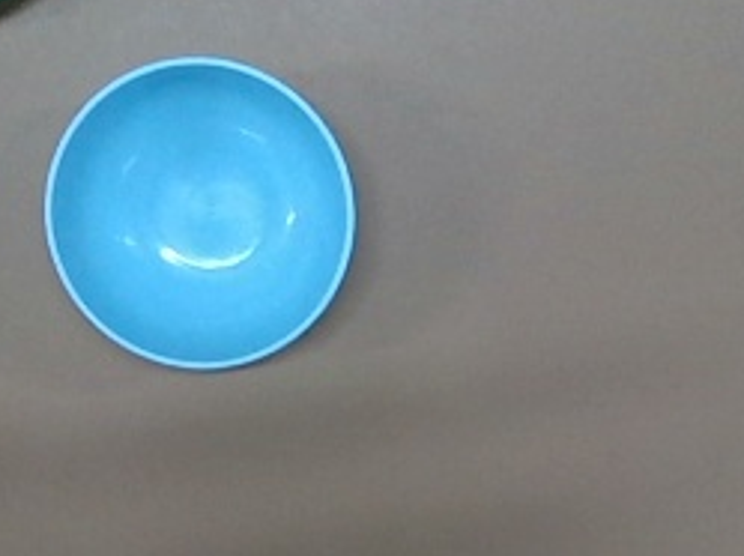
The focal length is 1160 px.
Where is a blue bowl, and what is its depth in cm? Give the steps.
Position in the image: (198, 210)
Opposite edges: (200, 58), (200, 369)
Size in the image = 369 - 58 = 311 px
Actual size ≈ 13.8 cm
Depth = focal length * actual size / size in the image = 1160 * 13.8 / 311 = 51.5 cm
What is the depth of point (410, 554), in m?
0.607
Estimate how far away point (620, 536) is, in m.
0.607
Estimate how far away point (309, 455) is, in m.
0.591
